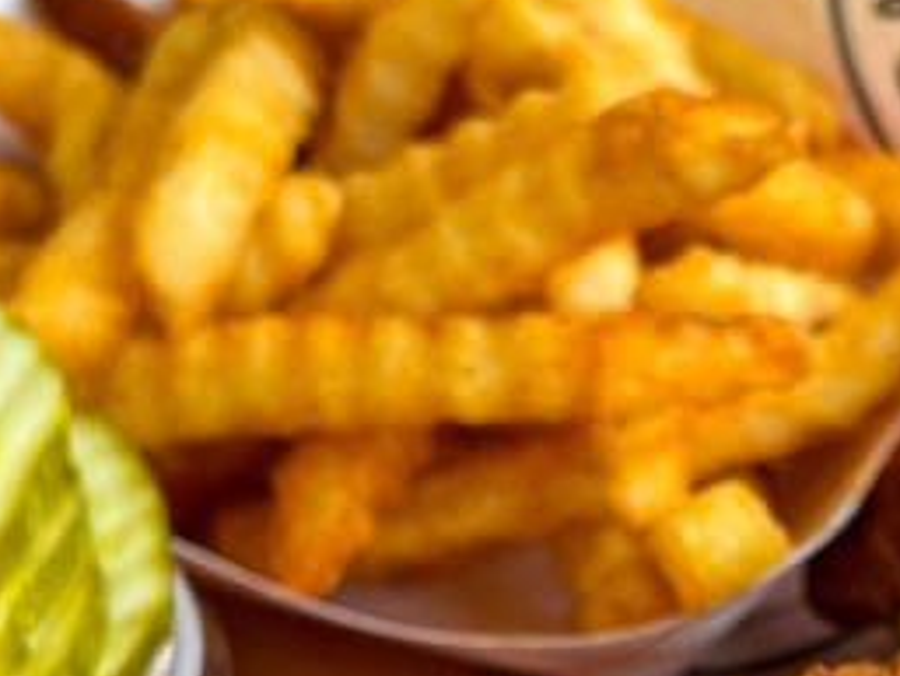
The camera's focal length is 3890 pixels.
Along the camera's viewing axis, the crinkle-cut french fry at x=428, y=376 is forty-two centimetres out.
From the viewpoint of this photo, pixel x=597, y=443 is forty-three centimetres away.
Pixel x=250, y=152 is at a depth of forty-three centimetres.
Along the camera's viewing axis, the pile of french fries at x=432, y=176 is forty-three centimetres out.
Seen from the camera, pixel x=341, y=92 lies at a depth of forty-five centimetres.
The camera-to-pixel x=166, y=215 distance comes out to forty-two centimetres.
